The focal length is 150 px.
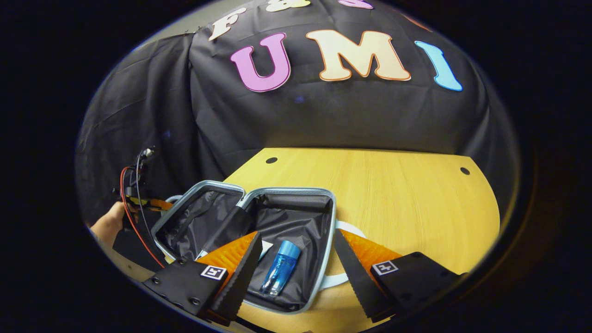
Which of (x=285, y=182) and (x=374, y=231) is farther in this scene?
(x=285, y=182)

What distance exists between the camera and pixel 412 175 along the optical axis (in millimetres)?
413

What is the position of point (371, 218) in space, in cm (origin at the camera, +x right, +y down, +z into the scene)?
(18.4, 13.3, 32.2)

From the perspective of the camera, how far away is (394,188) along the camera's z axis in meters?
0.386

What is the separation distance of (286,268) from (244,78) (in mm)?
819

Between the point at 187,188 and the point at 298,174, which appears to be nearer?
the point at 298,174

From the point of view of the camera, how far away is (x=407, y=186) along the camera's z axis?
0.375m

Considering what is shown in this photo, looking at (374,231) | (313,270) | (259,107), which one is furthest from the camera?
(259,107)

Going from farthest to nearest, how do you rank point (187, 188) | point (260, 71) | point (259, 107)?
point (187, 188), point (259, 107), point (260, 71)

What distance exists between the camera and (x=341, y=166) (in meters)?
0.545

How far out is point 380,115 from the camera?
0.498 metres

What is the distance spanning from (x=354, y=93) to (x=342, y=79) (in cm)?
8.1

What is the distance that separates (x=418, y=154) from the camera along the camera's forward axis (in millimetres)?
508

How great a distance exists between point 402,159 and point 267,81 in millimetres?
692

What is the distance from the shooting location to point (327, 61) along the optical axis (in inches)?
16.63

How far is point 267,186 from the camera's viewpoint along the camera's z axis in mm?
530

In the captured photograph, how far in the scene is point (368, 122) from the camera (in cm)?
53.9

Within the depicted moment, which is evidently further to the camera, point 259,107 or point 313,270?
point 259,107

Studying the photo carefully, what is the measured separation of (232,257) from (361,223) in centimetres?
31.5

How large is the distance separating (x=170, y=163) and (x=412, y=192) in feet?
3.694

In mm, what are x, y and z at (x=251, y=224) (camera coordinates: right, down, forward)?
(-114, 154, 343)

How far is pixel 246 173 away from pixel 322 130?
0.404m

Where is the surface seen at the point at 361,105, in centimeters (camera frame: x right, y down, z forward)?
(25.8, -29.7, 50.2)
